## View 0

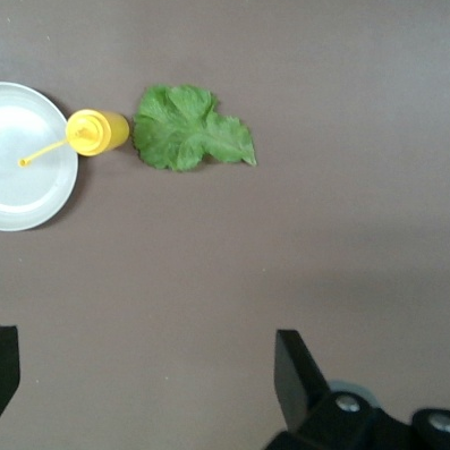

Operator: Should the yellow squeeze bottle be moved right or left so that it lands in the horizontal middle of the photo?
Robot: right
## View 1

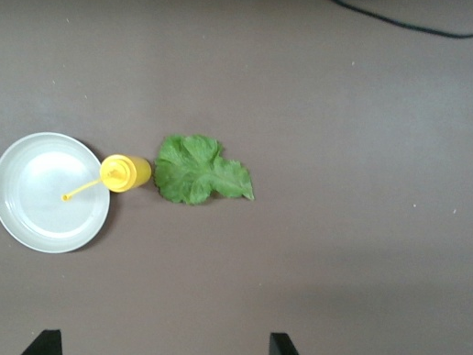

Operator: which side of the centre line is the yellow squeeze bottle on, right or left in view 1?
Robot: left
